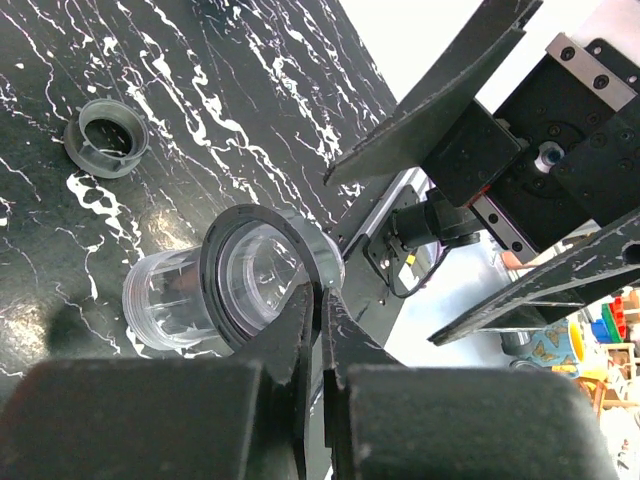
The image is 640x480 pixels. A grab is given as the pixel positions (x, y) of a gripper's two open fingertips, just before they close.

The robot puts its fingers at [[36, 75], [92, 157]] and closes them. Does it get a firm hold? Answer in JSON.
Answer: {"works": false, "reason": "finger_hits_object"}

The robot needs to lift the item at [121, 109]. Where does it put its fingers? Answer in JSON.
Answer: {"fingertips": [[54, 111], [147, 173]]}

